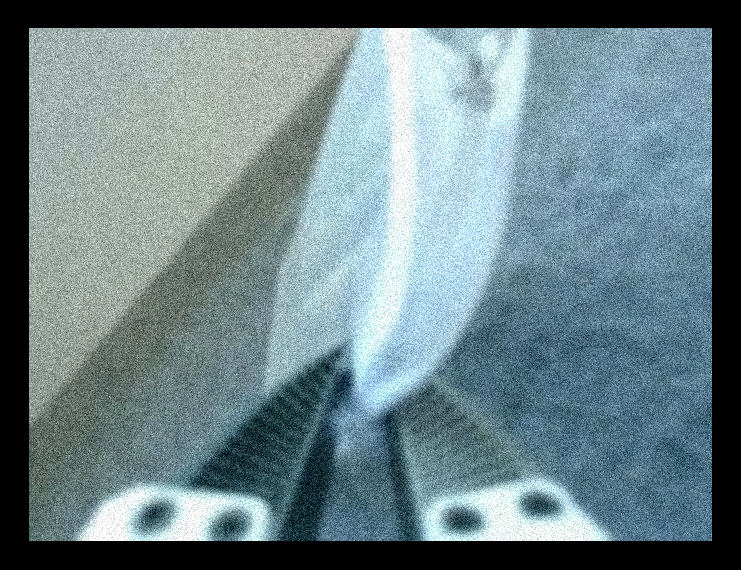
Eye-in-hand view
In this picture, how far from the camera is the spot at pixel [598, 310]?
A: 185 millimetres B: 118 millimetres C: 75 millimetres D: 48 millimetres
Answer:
A
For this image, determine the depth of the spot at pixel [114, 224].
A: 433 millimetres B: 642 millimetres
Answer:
A
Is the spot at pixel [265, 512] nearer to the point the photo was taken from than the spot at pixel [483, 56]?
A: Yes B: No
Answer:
A
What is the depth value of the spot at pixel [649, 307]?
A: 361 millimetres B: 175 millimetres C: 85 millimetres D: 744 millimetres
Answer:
B
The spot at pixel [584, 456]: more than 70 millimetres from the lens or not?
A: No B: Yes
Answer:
B
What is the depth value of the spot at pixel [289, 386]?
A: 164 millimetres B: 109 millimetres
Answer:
B
